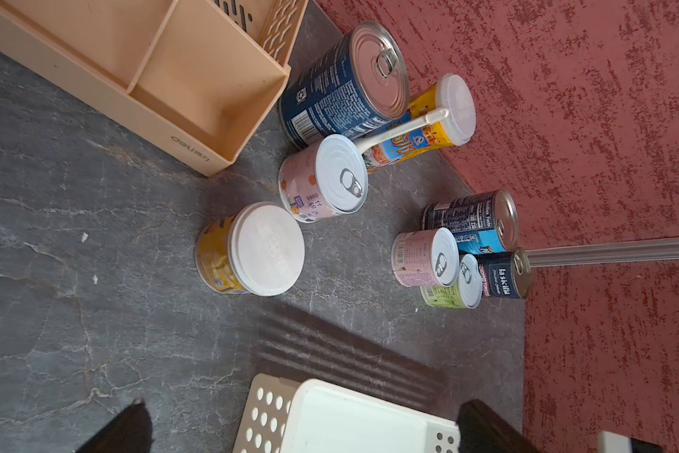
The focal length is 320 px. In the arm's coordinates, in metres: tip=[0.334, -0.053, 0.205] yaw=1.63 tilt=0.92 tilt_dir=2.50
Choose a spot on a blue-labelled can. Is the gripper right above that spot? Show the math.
Blue-labelled can: pixel (350, 94)
Where the gripper would land: (136, 346)
Gap right in the image ≈ 0.134 m
Gap up in the image ≈ 0.200 m
Image right, in the arm's axes = (cos(yaw), sin(yaw)) = (cos(1.63), sin(1.63)) = (-0.059, 0.998)
Image up, in the arm's axes = (-sin(yaw), cos(yaw)) = (-0.998, -0.059)
Move = gap right × image right + gap up × image up = 0.134 × (-0.059, 0.998) + 0.200 × (-0.998, -0.059) = (-0.208, 0.122) m
Target = tip + move = (0.334, -0.053) + (-0.208, 0.122) = (0.126, 0.069) m
Distance to move = √((-0.208)² + 0.122²) = 0.241 m
Lined up (within 0.02 m)? 0.241 ≥ 0.02, so no
